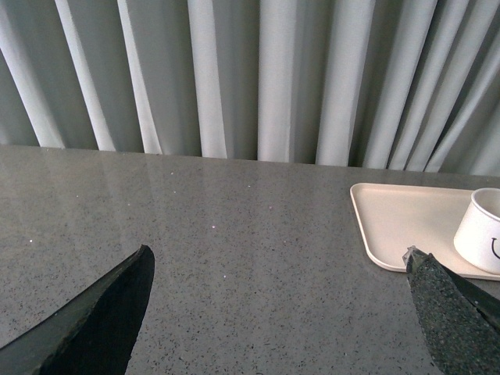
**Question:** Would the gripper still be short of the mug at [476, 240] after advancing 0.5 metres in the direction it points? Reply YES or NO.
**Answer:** NO

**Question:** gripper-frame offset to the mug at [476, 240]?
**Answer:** right 28.5 centimetres, then down 18.3 centimetres, then forward 23.6 centimetres

